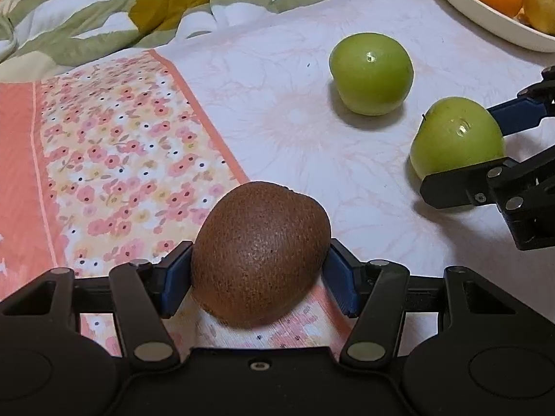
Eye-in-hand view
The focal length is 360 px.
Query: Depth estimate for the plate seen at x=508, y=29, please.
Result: roughly 25.6cm
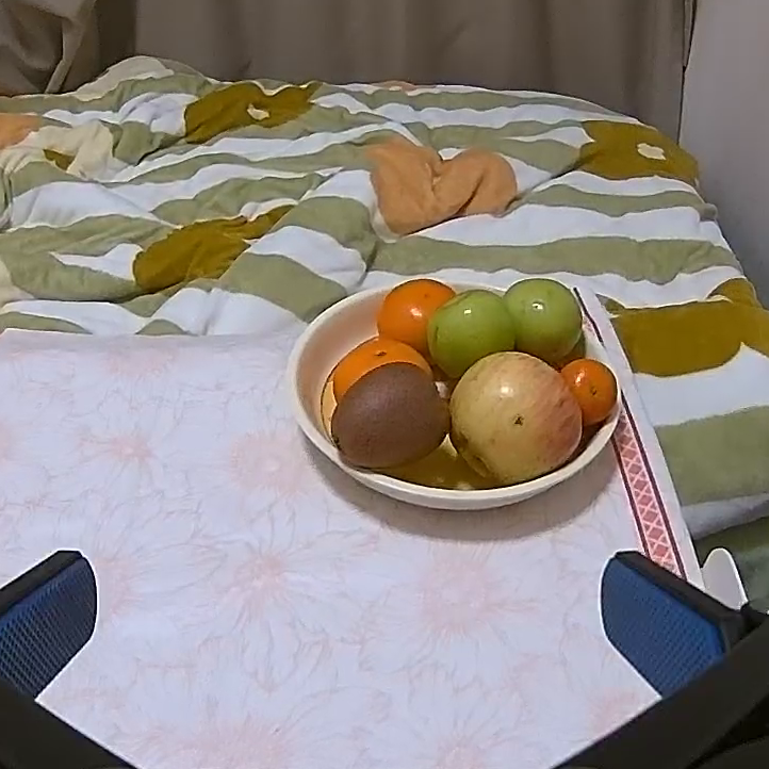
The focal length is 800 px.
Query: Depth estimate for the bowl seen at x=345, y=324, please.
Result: roughly 53.3cm
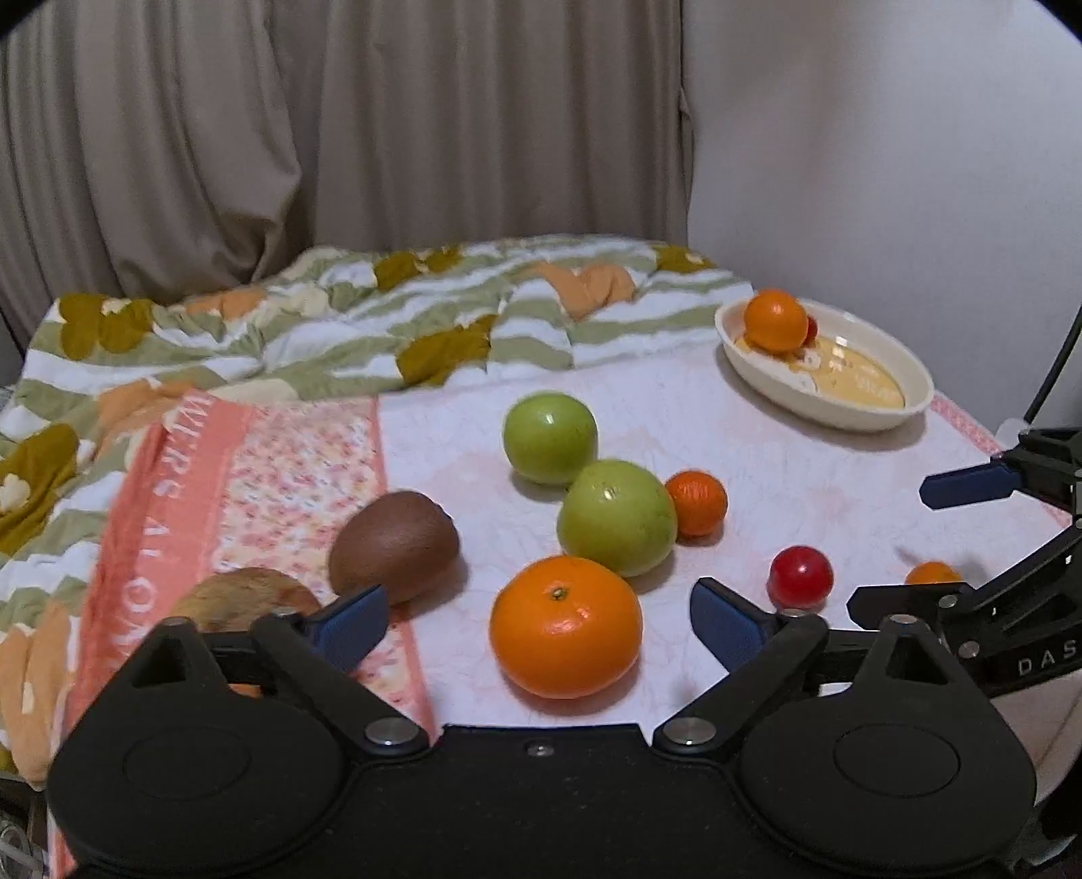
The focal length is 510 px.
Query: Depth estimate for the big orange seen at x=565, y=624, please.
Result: roughly 17.4cm
